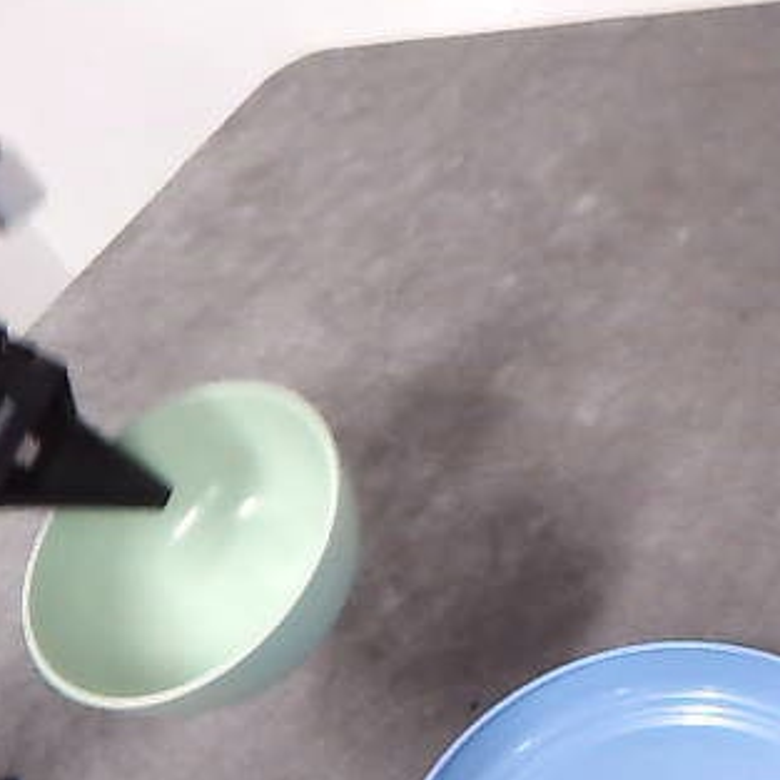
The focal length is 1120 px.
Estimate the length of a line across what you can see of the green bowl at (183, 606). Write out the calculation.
Physical size ≈ 13.6 cm
Edge pixels: (79, 702), (322, 418)
Size in pixels = sqrt((322 - 79)^2 + (702 - 418)^2) = 374 px
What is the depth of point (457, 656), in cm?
49.6
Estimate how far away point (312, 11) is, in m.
0.957
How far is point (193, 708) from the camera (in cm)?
40.0
